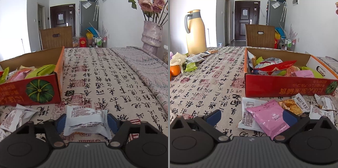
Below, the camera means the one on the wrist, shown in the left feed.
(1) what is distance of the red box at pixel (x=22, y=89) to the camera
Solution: Around 15.5 cm.
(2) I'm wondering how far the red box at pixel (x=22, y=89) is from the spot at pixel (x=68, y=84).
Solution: Around 11.9 cm.
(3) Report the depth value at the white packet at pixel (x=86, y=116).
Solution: Around 12.4 cm.
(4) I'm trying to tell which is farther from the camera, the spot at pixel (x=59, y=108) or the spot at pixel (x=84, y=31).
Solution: The spot at pixel (x=84, y=31).
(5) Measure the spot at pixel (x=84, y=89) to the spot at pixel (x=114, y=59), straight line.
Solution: Around 26.1 cm.
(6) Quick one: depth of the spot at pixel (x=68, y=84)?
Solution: Around 24.5 cm.
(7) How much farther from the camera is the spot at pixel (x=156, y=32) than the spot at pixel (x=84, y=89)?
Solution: Around 12.5 cm.
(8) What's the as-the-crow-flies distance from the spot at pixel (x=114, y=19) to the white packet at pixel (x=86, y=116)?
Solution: Around 163.5 cm.
